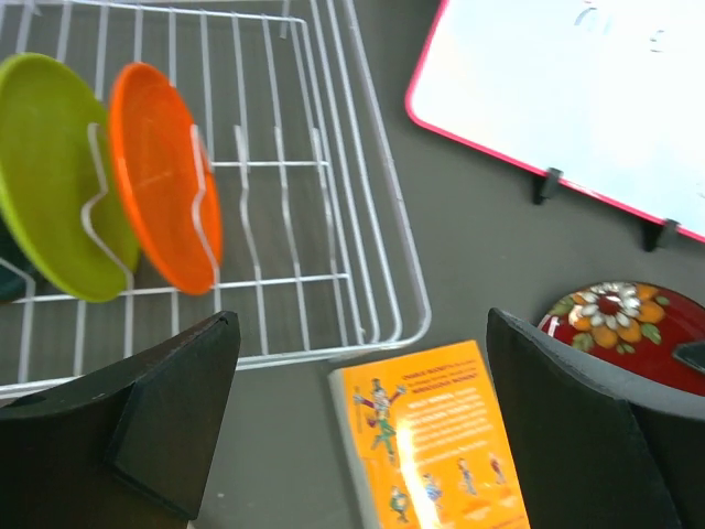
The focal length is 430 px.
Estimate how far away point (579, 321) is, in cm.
38.9
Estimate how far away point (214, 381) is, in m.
0.126
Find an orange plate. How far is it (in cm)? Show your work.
Location: (150, 116)
Endpoints: (143, 63), (171, 284)
Apparent span = √((171 - 143)² + (284 - 63)²) = 223 px
Real span ≈ 13.3 cm
Distance from the camera = focal length · real span / apparent span = 430 · 13.3 / 223 = 25.6 cm
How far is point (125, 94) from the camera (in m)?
0.230
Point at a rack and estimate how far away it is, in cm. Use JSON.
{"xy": [320, 276], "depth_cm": 36.6}
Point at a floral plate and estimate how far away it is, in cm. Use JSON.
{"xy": [630, 324], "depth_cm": 37.8}
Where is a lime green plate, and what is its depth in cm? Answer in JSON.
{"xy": [47, 105], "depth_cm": 24.1}
